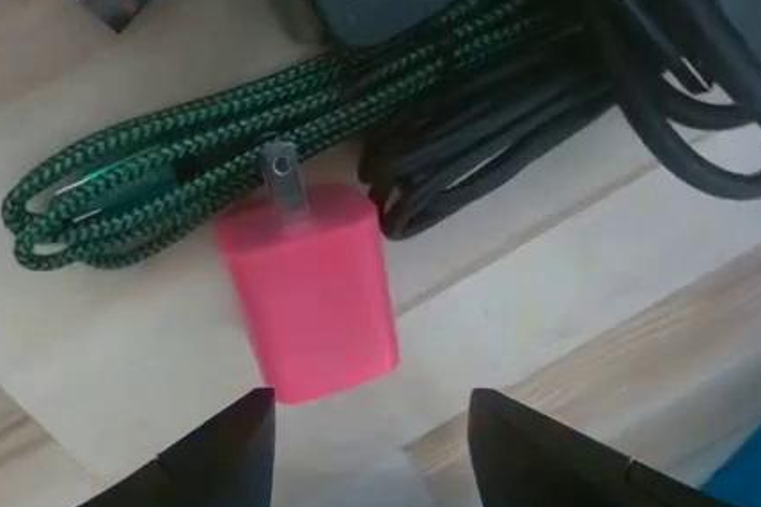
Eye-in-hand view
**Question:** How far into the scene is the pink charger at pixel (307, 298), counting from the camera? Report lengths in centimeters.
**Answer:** 11.8 centimeters.

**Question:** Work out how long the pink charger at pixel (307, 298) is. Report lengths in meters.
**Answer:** 0.055 meters.

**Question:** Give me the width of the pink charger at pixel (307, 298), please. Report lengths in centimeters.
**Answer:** 3.2 centimeters.

